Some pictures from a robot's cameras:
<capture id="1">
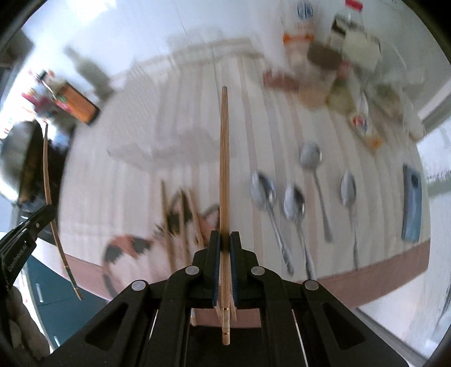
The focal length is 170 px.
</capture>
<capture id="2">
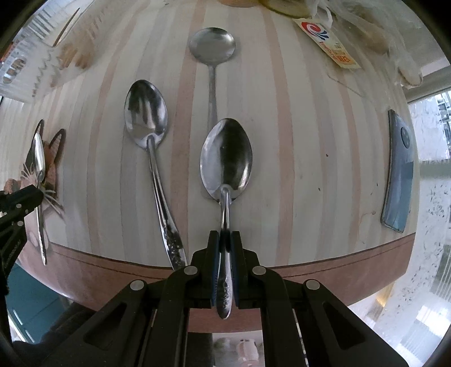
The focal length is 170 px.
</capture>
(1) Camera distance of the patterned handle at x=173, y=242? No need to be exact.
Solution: 5 in, roughly.
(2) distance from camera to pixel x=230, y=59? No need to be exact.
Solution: 5 in or so.
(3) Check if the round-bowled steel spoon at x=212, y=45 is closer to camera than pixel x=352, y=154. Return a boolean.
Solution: True
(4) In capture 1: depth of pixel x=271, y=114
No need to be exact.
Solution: Roughly 11 in.
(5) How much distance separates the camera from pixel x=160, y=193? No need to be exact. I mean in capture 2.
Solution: It's about 5 in away.
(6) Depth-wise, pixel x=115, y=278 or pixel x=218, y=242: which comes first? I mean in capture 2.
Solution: That's pixel x=218, y=242.
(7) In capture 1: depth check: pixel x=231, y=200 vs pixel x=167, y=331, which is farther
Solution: Looks like pixel x=231, y=200.
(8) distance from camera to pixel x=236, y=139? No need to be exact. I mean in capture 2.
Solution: 5 in, roughly.
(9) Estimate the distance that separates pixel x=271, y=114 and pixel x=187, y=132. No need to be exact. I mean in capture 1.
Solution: Best guess: 6 in.
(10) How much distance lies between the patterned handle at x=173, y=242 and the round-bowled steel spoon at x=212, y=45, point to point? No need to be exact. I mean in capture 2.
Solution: Estimated: 7 in.
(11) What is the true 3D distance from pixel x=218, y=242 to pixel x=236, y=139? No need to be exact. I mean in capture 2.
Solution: 3 in
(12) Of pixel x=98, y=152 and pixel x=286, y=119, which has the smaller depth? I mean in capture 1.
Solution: Looks like pixel x=286, y=119.
